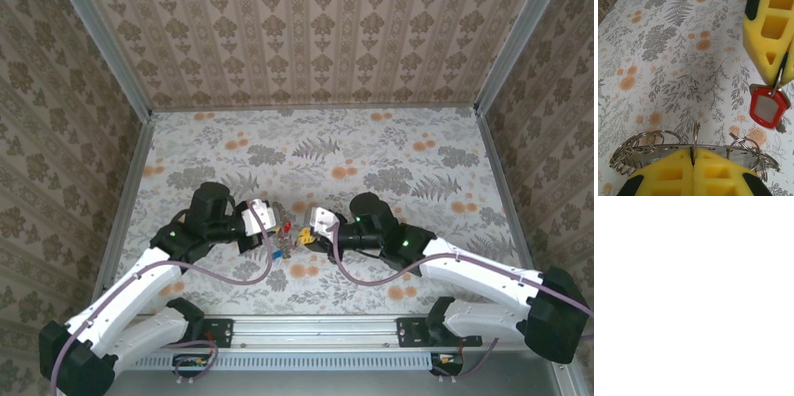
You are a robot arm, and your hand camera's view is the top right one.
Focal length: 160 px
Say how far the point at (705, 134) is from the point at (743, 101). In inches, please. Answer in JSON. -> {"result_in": 3.8}
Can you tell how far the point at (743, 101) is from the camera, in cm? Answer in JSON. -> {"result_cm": 30.8}
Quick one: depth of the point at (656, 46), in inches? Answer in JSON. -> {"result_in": 17.7}
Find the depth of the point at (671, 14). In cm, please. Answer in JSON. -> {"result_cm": 51.3}
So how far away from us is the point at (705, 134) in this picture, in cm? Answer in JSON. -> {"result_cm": 29.2}
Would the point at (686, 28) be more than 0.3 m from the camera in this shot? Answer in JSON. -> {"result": true}
